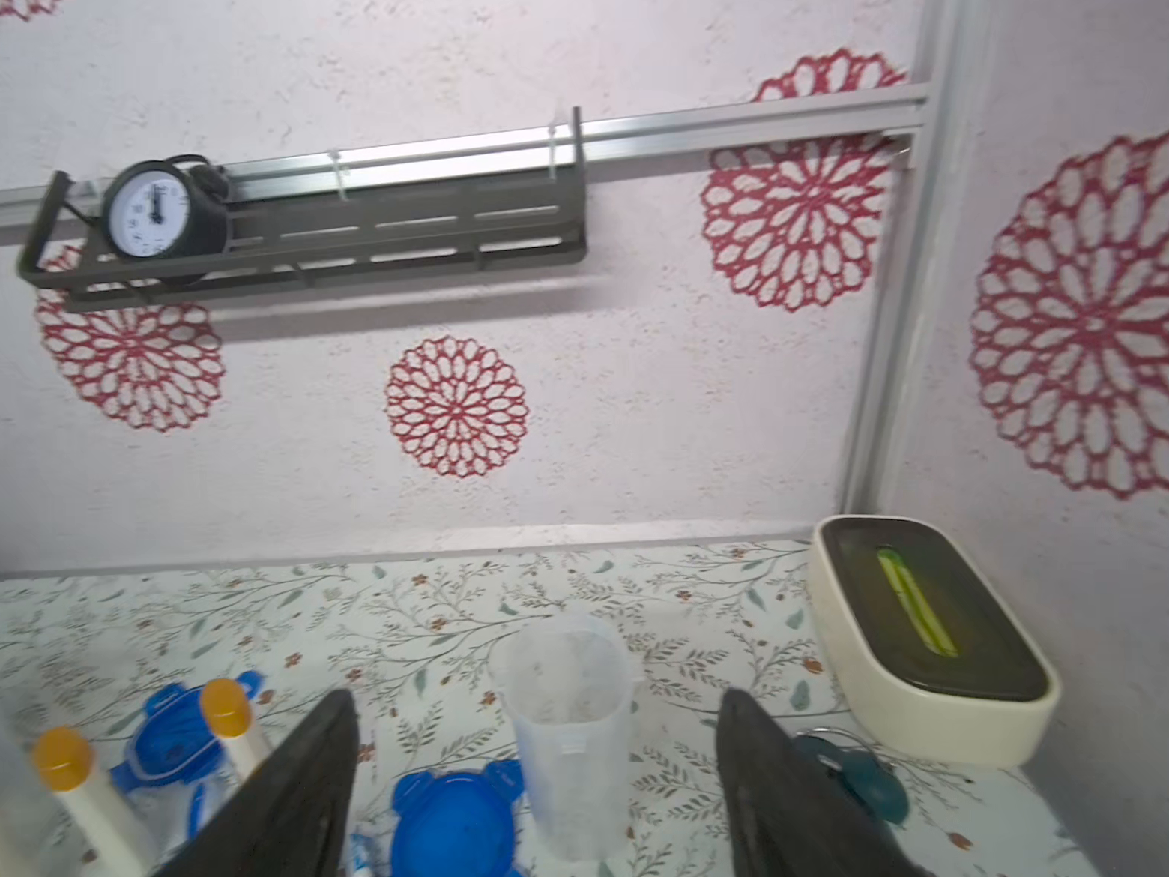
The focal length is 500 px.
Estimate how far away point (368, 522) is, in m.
0.673
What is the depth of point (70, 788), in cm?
31.0
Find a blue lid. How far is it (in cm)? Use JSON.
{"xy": [455, 810], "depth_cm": 36.9}
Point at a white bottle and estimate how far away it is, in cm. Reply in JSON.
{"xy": [66, 764], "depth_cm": 30.7}
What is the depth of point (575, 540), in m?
0.618
